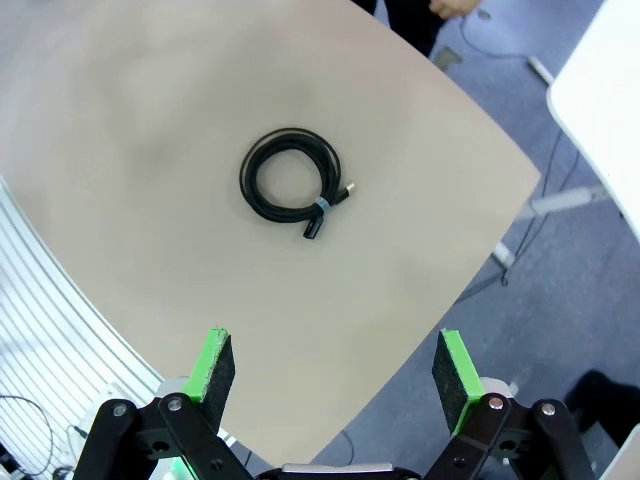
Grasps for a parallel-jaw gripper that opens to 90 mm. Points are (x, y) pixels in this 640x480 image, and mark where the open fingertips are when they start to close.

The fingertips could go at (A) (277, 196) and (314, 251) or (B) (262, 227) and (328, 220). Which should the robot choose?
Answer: A

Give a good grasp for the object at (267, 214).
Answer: [[278, 235], [291, 199]]

